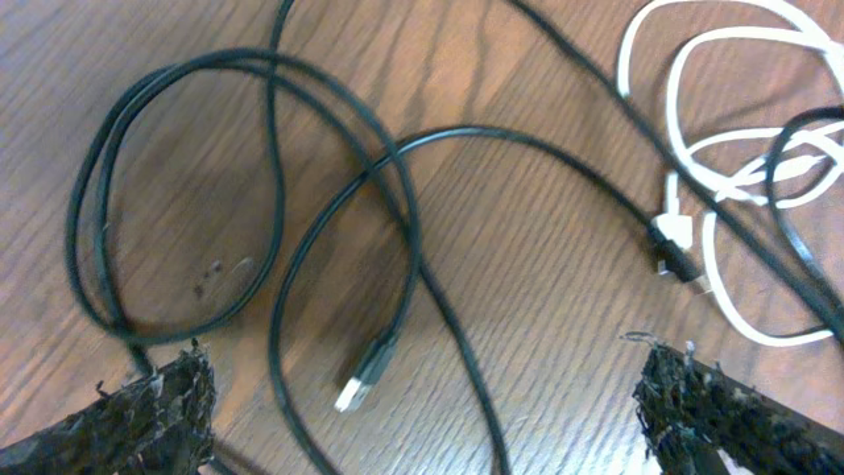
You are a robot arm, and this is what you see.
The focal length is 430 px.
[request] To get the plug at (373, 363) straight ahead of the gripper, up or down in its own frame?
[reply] Down
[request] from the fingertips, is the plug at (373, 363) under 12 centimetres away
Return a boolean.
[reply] True
